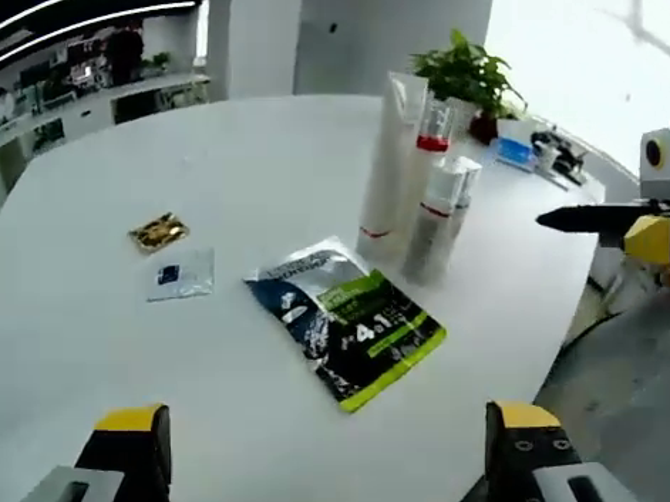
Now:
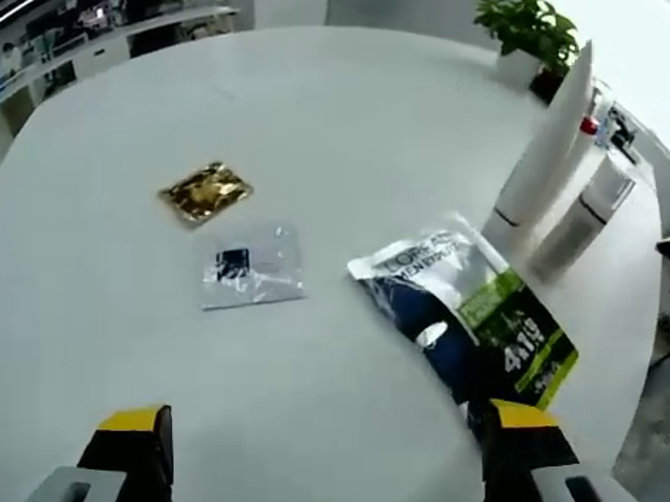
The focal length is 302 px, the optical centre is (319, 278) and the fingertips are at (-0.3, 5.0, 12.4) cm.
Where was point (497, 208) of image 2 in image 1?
[360, 225]
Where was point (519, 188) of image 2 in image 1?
[369, 203]
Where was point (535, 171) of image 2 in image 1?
[378, 189]
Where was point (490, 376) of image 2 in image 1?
[342, 343]
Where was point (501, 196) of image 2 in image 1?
[362, 216]
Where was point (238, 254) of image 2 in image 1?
[172, 269]
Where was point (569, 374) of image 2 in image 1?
[437, 348]
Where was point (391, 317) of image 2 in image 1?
[266, 305]
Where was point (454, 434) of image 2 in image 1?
[315, 394]
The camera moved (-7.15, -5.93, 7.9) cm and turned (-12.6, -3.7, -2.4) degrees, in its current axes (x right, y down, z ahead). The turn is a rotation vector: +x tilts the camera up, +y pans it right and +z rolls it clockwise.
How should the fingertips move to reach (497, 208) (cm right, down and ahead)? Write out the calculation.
In image 1: (360, 225)
Lens distortion: too large to triangulate
Depth by eye ~ 19.5 cm
Right of the camera ~ 13.5 cm
Down from the camera ~ -5.3 cm
From the fingertips = (right, down, depth) - fingertips = (13.5, -5.3, 19.5) - (-0.3, 5.0, 12.4) = (13.8, -10.3, 7.1) cm
Is that point where the fingertips would close? no
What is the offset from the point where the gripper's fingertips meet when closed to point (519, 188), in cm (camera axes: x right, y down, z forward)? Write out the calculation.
In image 1: (369, 203)
Lens distortion: too large to triangulate
Depth by eye ~ 16.9 cm
Right of the camera ~ 14.0 cm
Down from the camera ~ -6.3 cm
From the fingertips = (right, down, depth) - fingertips = (14.0, -6.3, 16.9) - (-0.3, 5.0, 12.4) = (14.3, -11.3, 4.5) cm
Is that point where the fingertips would close? no
